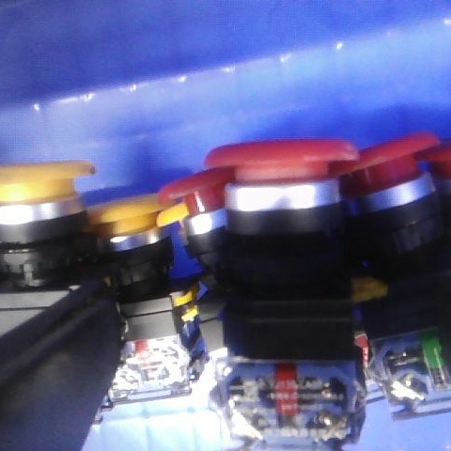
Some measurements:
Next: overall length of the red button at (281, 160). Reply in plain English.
End to end, the red button at (281, 160) spans about 38 millimeters.

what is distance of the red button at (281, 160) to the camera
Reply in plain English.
The distance from the camera to the red button at (281, 160) is 109 millimeters.

